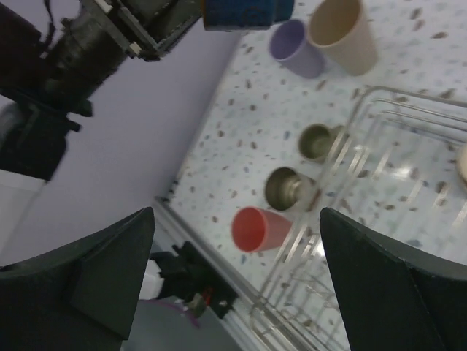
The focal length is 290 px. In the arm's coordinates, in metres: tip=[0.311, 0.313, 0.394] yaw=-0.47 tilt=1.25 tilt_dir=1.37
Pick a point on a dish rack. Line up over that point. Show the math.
Dish rack: at (390, 175)
Where the gripper would land: (396, 245)
Error right in the picture ≈ 0.005 m, ignoring height (the point only appears left of the landing spot because of the viewpoint)
Error up in the picture ≈ 0.107 m
Picture right, in the arm's axes = (cos(yaw), sin(yaw)) = (cos(-0.47), sin(-0.47)) = (0.892, -0.453)
Picture up, in the arm's axes = (-sin(yaw), cos(yaw)) = (0.453, 0.892)
Move = error right × picture right + error up × picture up = 0.005 × (0.892, -0.453) + 0.107 × (0.453, 0.892) = (0.053, 0.093) m
Goal = tip + move = (0.311, 0.313) + (0.053, 0.093) = (0.364, 0.406) m
Length of the move = √(0.053² + 0.093²) = 0.107 m
Already lined up (within 0.02 m)? 0.107 ≥ 0.02, so no
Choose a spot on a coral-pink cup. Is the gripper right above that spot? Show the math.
Coral-pink cup: at (260, 229)
Where the gripper would land: (396, 245)
Error right in the picture ≈ -0.214 m
Error up in the picture ≈ 0.034 m
Picture right, in the arm's axes = (cos(yaw), sin(yaw)) = (cos(-0.47), sin(-0.47)) = (0.892, -0.453)
Picture up, in the arm's axes = (-sin(yaw), cos(yaw)) = (0.453, 0.892)
Move = error right × picture right + error up × picture up = -0.214 × (0.892, -0.453) + 0.034 × (0.453, 0.892) = (-0.175, 0.127) m
Goal = tip + move = (0.311, 0.313) + (-0.175, 0.127) = (0.136, 0.440) m
Length of the move = √((-0.175)² + 0.127²) = 0.216 m
Lined up (within 0.02 m)? 0.216 ≥ 0.02, so no
